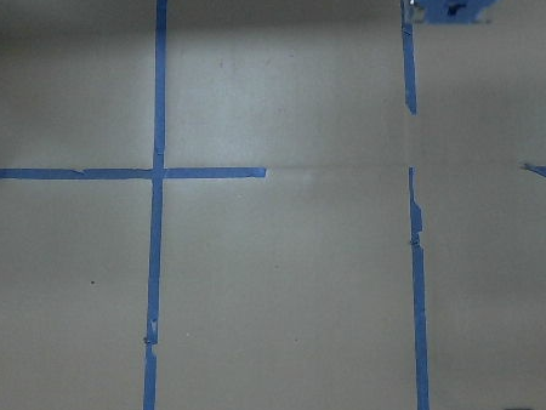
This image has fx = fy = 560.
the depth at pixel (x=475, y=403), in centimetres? 47.2 centimetres
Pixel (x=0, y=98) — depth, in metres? 0.557 metres
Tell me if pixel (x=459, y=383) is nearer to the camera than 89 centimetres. yes
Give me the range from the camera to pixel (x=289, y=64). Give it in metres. 0.543 metres
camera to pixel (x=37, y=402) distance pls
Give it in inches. 19.6 inches
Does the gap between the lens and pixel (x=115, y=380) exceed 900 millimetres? no
